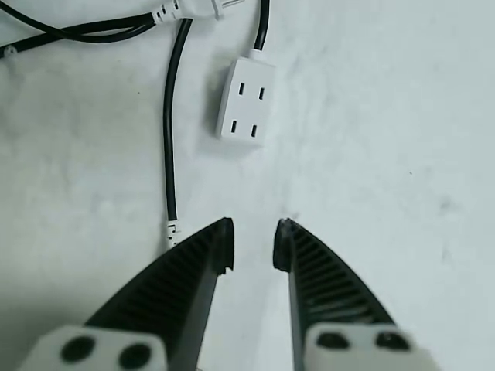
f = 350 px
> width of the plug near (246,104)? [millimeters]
About 28 mm
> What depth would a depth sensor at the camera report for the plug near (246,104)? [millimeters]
About 198 mm
